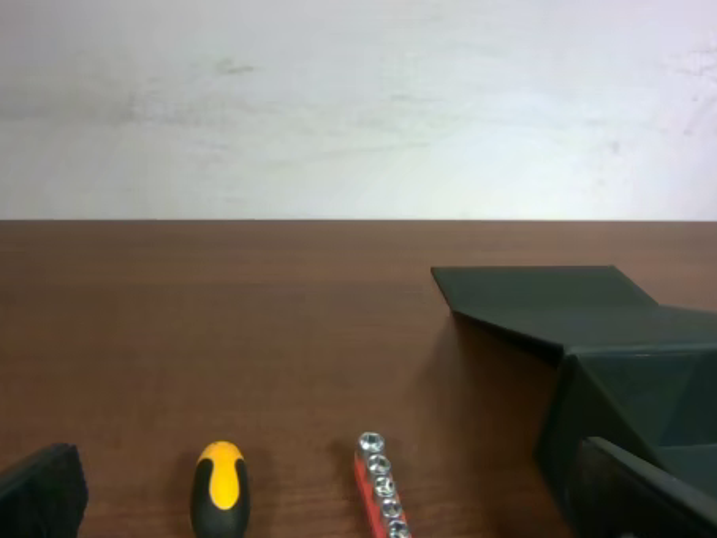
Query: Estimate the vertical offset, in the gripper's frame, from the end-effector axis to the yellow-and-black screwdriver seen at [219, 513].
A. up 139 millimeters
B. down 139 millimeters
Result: B. down 139 millimeters
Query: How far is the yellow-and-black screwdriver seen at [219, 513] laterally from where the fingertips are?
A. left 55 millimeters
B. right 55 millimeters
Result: A. left 55 millimeters
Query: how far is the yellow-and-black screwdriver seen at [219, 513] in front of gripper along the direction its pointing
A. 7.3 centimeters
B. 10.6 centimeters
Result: B. 10.6 centimeters
